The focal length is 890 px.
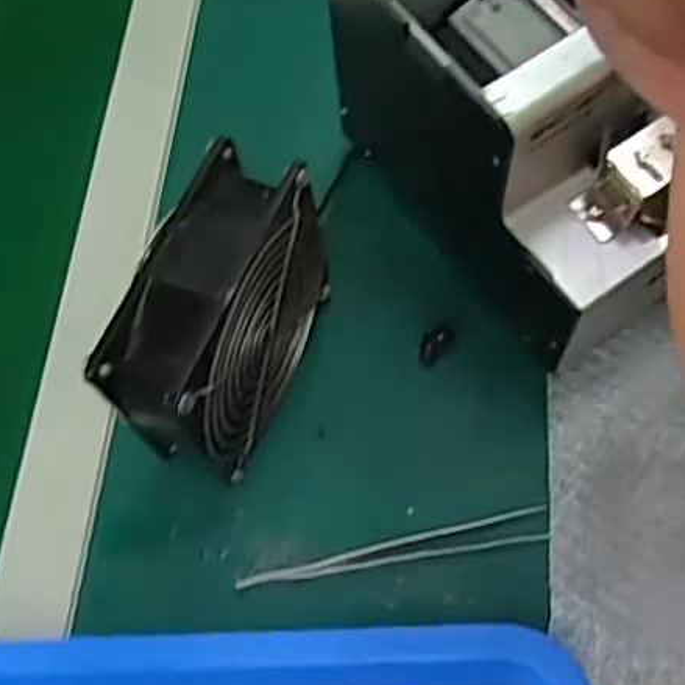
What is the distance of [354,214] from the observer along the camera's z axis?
478 millimetres

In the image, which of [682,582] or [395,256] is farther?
[395,256]

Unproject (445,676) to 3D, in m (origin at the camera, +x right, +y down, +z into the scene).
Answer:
(0.043, 0.140, 0.373)

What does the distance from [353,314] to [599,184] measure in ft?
0.465

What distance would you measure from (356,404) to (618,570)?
0.144 meters

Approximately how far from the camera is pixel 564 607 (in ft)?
1.278

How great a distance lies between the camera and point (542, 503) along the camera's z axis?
41.3cm

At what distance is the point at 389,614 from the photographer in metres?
0.404

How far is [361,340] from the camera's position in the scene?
45.0cm

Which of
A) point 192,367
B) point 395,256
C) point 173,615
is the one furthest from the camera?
point 395,256

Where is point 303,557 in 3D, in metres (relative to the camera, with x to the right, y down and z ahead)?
(-0.018, 0.099, 0.412)

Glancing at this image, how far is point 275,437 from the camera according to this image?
17.14 inches

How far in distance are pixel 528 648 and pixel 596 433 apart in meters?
0.109

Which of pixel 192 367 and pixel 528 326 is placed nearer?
pixel 192 367

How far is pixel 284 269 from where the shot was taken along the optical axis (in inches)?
14.99

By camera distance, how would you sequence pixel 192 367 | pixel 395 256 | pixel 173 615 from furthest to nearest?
pixel 395 256 → pixel 173 615 → pixel 192 367

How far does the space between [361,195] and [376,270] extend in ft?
0.146

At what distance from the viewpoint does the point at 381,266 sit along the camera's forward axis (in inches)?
18.27

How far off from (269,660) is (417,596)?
75 mm

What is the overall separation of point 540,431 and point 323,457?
105 mm

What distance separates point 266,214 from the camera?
367 mm

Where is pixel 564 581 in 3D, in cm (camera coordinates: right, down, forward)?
(9.9, 10.6, 39.4)

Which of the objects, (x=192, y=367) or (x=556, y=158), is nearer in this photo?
(x=192, y=367)
